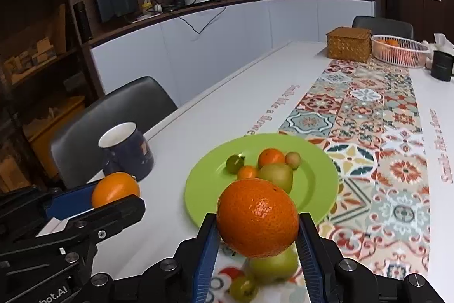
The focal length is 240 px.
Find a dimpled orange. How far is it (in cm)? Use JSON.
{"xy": [257, 216], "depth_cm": 9.4}
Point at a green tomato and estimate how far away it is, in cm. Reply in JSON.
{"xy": [244, 288], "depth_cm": 20.7}
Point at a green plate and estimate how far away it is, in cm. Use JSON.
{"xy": [315, 179], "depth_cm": 32.9}
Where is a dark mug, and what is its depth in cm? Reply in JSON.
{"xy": [125, 147], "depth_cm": 34.6}
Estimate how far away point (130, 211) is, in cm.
12.5
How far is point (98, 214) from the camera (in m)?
0.11
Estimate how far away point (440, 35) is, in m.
0.66
